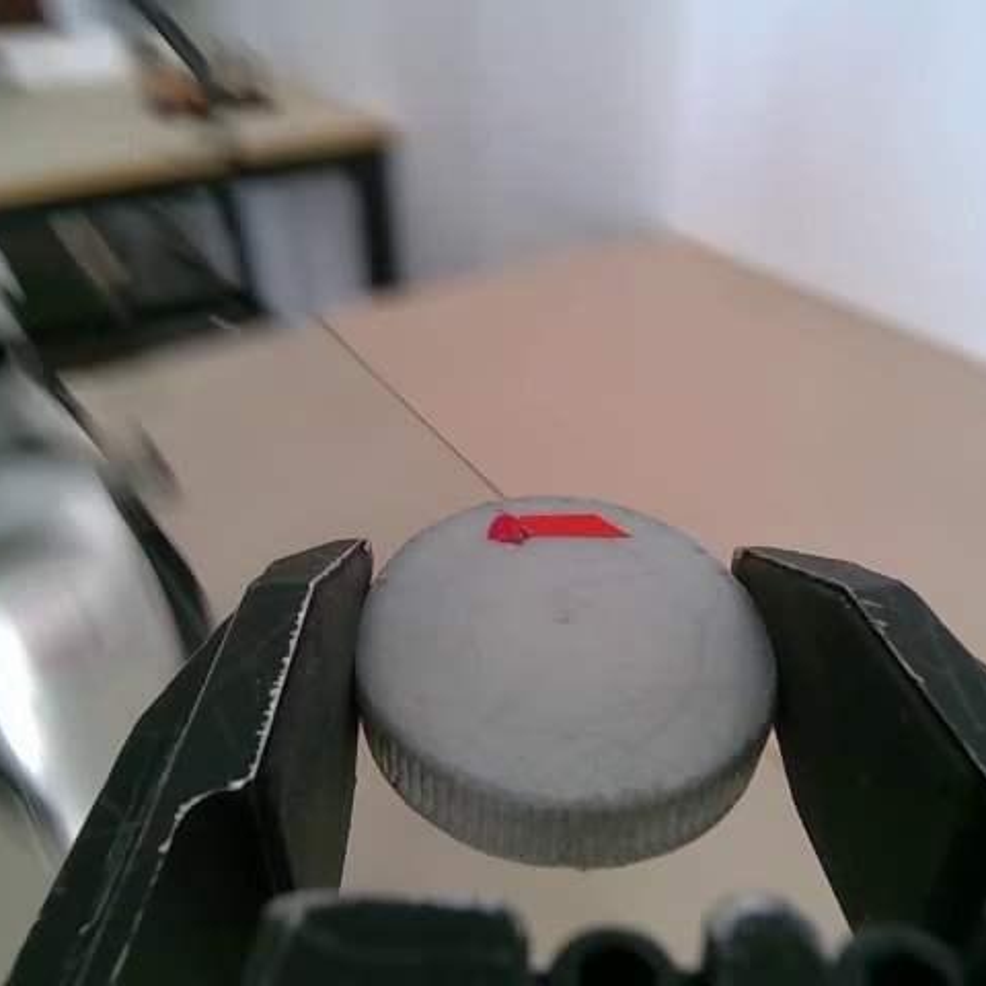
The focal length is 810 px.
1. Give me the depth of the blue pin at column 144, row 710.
No blue pin in view
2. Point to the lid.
column 565, row 670
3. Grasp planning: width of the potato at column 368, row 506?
Not visible
